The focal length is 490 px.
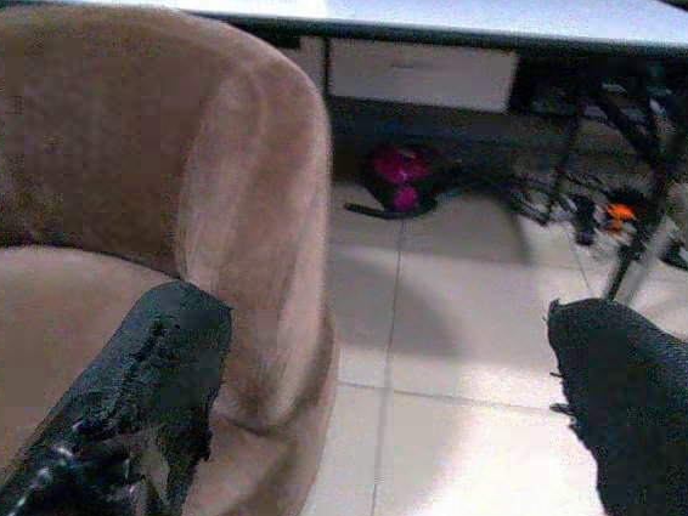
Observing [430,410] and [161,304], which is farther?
[430,410]

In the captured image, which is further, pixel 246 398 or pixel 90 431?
pixel 246 398

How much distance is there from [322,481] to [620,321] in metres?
0.92

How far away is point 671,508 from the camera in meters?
0.07

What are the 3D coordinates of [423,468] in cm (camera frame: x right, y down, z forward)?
(15.1, 40.0, 92.6)

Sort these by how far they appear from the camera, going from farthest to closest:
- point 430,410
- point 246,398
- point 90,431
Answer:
point 430,410 → point 246,398 → point 90,431

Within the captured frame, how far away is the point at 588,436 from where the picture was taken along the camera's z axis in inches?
3.50

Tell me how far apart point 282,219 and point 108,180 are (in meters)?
0.41

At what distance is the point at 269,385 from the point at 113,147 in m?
0.46

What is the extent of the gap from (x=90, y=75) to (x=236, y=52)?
245 millimetres

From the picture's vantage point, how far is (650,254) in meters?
1.07

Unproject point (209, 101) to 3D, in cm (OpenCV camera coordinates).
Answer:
(-18.0, -21.0, 66.4)

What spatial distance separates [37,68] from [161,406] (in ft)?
2.91

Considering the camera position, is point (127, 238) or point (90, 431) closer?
point (90, 431)

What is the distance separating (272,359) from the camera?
0.51 m

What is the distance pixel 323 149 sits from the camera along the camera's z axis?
57.4cm

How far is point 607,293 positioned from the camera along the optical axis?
1.10 metres

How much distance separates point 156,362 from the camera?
70 millimetres

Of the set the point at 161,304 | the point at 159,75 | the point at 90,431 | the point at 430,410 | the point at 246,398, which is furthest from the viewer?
the point at 430,410

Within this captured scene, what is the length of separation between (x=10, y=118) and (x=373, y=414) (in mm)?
835

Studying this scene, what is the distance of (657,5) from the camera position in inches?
42.25

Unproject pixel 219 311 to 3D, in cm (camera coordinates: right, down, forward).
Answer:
(-2.4, 1.0, 9.5)

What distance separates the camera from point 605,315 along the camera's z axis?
3.41 inches
